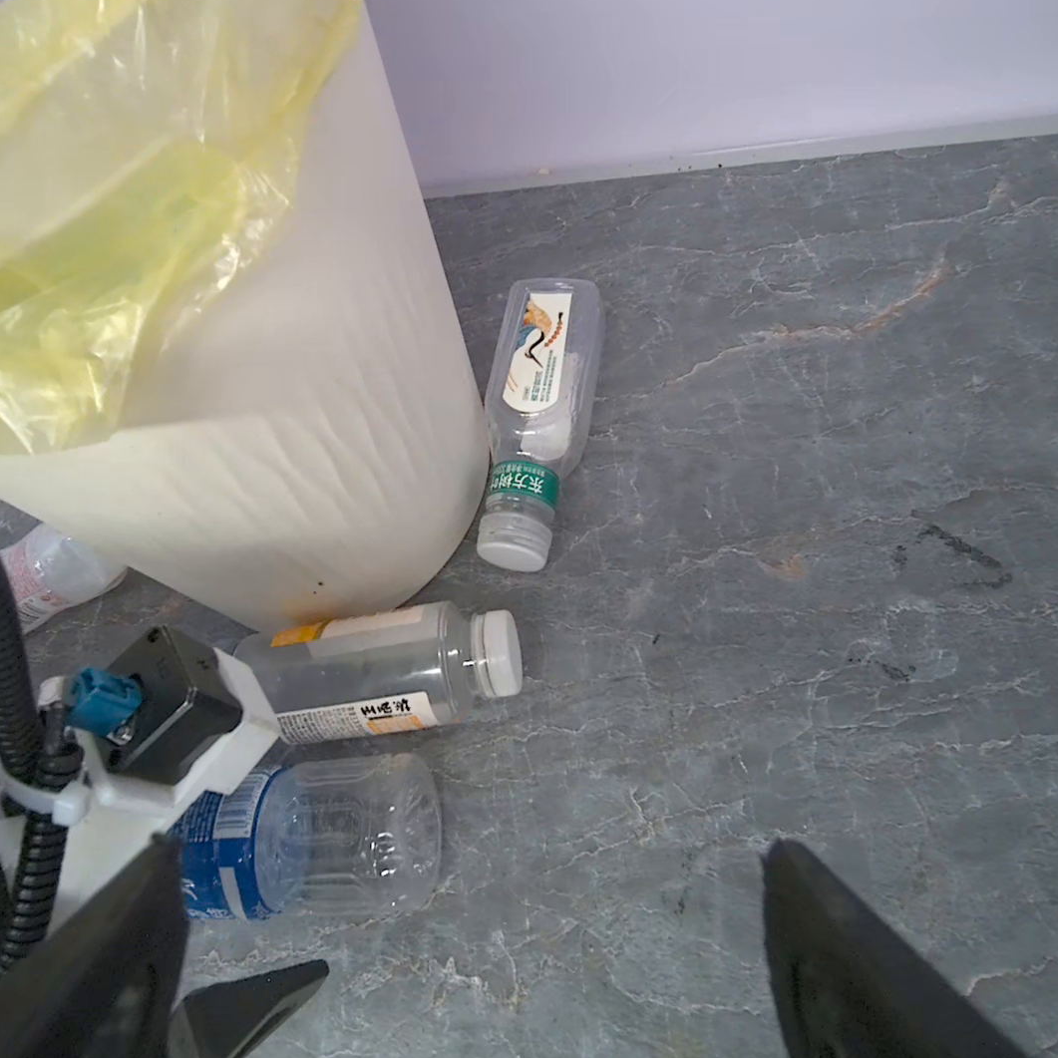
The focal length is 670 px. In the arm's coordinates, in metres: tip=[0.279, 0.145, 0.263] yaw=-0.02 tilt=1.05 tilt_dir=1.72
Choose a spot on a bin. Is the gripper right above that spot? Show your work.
Bin: pixel (333, 420)
Going straight down, the gripper lands at: (624, 925)
Gap right in the picture ≈ -0.081 m
Gap up in the picture ≈ 0.162 m
Picture right, in the arm's axes = (cos(yaw), sin(yaw)) = (cos(-0.02), sin(-0.02)) = (1.000, -0.020)
Picture up, in the arm's axes = (-sin(yaw), cos(yaw)) = (0.020, 1.000)
Move = gap right · picture right + gap up · picture up = -0.081 · (1.000, -0.020) + 0.162 · (0.020, 1.000) = (-0.078, 0.164) m
New position = tip + move = (0.279, 0.145) + (-0.078, 0.164) = (0.201, 0.309) m
Length of the move = √((-0.078)² + 0.164²) = 0.182 m
Lined up (within 0.02 m)? 0.182 ≥ 0.02, so no
